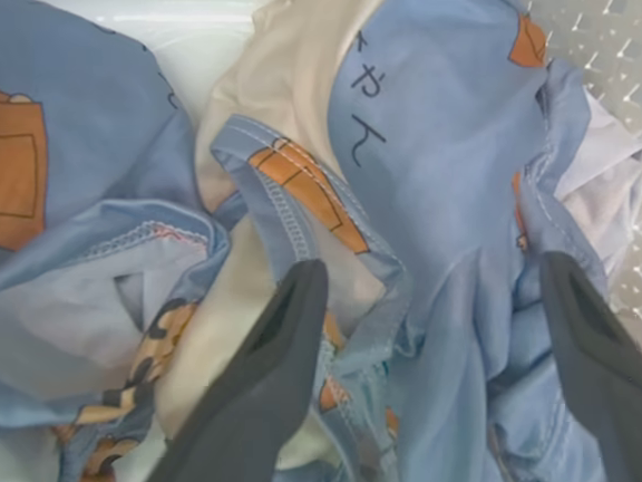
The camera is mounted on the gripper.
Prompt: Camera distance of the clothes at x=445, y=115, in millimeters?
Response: It's 115 millimeters away.

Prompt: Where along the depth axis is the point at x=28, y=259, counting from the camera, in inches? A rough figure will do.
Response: It's roughly 5 inches from the lens.

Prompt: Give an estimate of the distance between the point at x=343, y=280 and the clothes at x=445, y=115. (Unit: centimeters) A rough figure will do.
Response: Looks like 5 centimeters.

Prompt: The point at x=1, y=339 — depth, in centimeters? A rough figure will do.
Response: About 12 centimeters from the camera.

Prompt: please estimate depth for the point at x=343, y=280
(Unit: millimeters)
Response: 138 millimeters, roughly.

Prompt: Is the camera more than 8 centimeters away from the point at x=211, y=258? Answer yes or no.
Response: Yes

